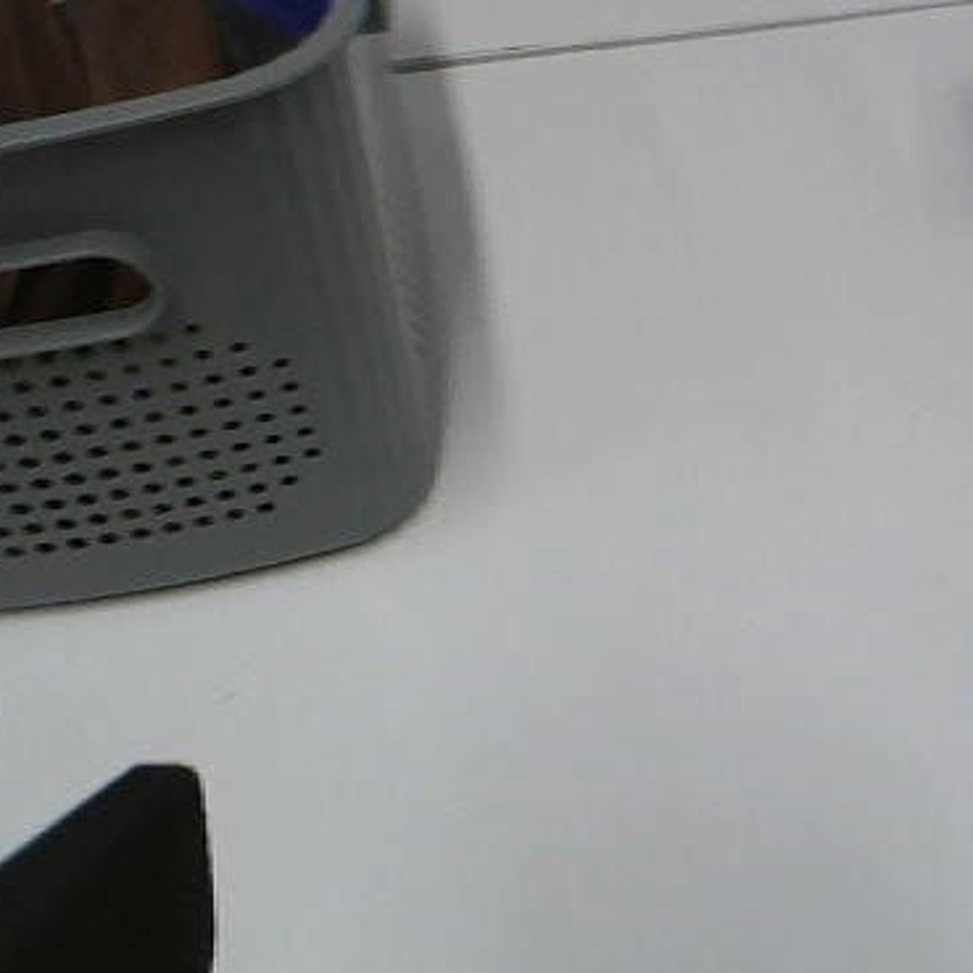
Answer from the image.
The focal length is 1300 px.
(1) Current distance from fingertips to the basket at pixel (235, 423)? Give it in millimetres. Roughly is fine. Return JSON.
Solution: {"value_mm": 326}
